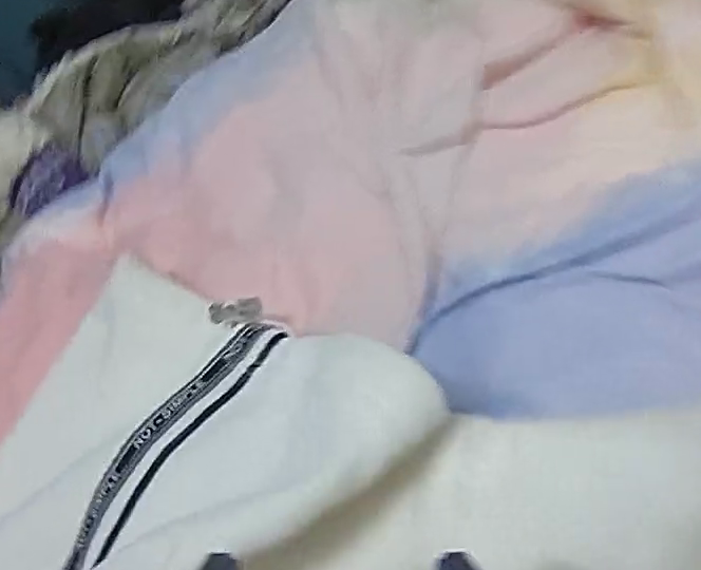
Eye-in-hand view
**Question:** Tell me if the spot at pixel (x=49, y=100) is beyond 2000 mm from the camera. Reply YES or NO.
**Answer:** NO.

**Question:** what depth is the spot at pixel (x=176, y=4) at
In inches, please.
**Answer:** 53.0 in.

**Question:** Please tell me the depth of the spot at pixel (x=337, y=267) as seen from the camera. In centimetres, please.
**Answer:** 36.0 cm.

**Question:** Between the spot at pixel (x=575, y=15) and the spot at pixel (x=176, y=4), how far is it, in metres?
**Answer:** 1.109 m.

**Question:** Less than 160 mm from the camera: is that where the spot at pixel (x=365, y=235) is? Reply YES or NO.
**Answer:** NO.

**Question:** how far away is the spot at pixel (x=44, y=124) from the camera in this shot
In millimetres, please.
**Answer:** 1006 mm.

